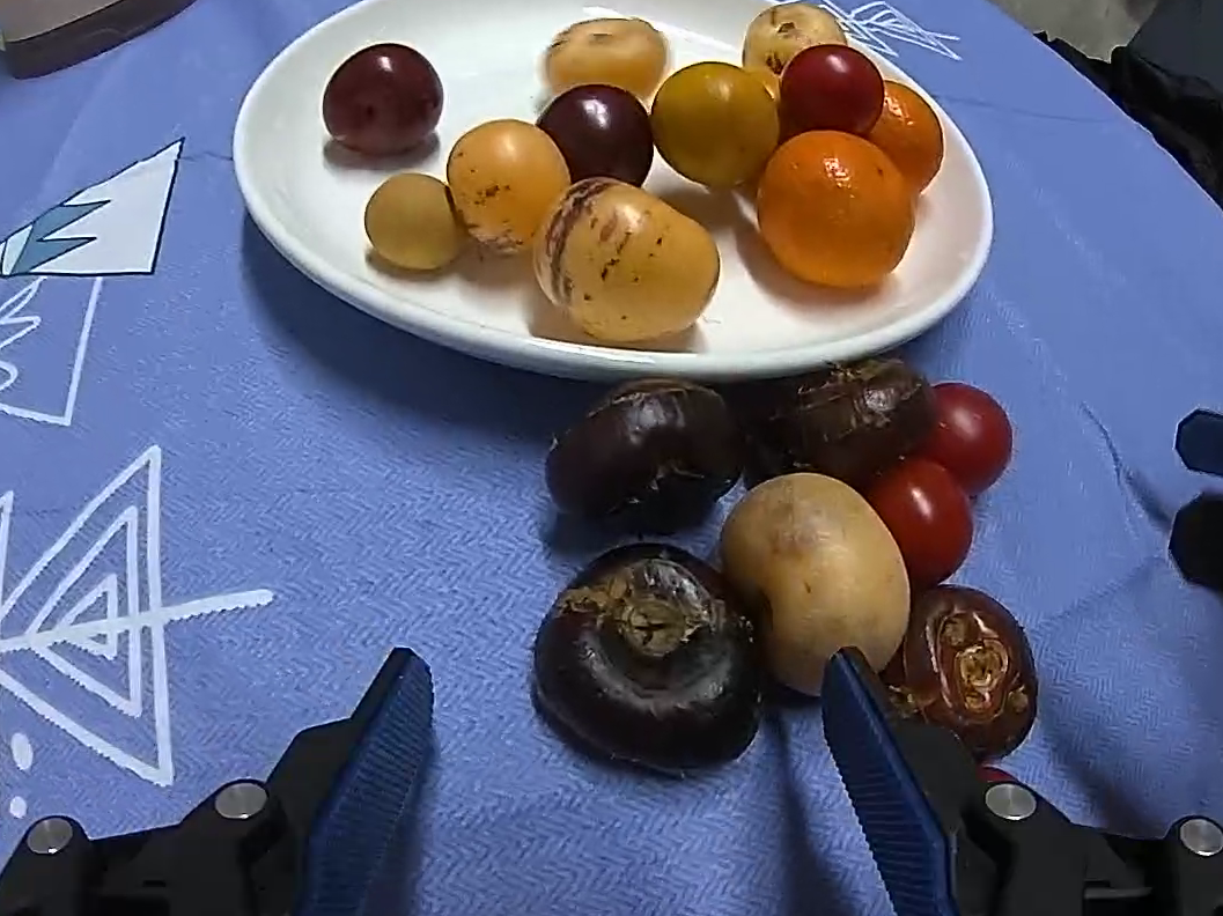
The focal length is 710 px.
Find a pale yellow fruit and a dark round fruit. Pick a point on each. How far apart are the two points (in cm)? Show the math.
Pale yellow fruit: pixel (815, 577), depth ≈ 12.3 cm
Dark round fruit: pixel (650, 656), depth ≈ 12.8 cm
Gap in the image plane ≈ 3.3 cm
Depth gap = 12.8 - 12.3 = 0.5 cm
Distance = sqrt(gap in the image plane^2 + depth gap^2) = sqrt(3.3^2 + 0.5^2) = 3.3 cm
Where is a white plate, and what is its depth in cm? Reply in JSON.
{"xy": [963, 268], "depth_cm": 18.5}
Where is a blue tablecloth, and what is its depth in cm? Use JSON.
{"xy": [396, 500], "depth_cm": 16.1}
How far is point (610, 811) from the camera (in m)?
0.130
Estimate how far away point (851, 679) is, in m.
0.108
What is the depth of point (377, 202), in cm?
17.2
